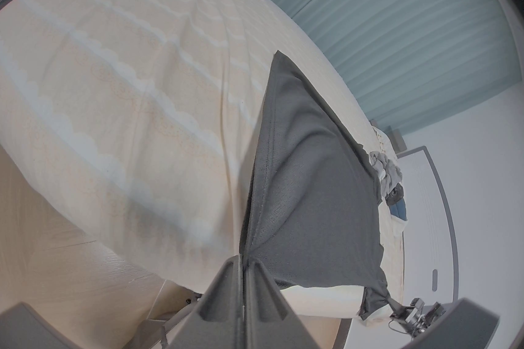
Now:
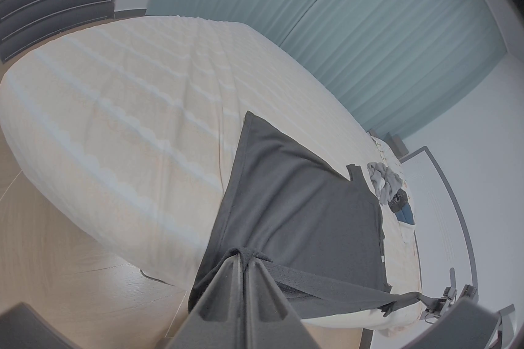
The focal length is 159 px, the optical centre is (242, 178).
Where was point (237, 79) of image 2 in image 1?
[246, 33]
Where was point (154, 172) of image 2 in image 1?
[126, 119]
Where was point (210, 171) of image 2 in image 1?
[207, 127]
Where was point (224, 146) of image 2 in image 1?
[228, 98]
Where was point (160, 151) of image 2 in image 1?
[139, 93]
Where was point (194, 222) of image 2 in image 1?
[179, 197]
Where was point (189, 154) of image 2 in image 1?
[180, 101]
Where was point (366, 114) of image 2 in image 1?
[371, 103]
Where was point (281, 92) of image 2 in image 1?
[293, 58]
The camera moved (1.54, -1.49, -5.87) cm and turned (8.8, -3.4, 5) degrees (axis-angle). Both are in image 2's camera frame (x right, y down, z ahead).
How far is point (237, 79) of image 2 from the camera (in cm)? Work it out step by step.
In image 1: (246, 33)
Lens distortion: too large to triangulate
Estimated depth ≈ 37.7 cm
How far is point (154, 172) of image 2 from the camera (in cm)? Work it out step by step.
In image 1: (126, 119)
Lens distortion: too large to triangulate
Estimated depth ≈ 17.7 cm
